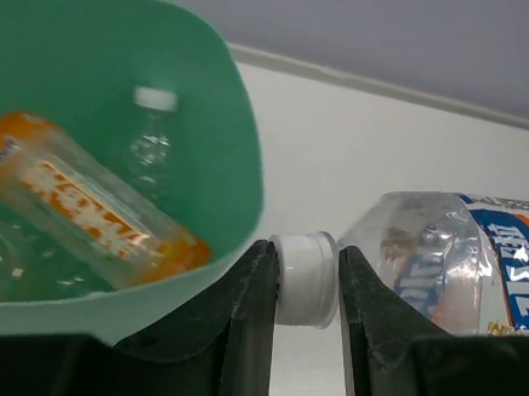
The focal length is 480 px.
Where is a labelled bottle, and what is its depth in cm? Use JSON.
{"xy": [23, 158], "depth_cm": 30.4}
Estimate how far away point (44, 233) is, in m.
0.317
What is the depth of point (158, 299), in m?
0.266
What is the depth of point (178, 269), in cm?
32.2
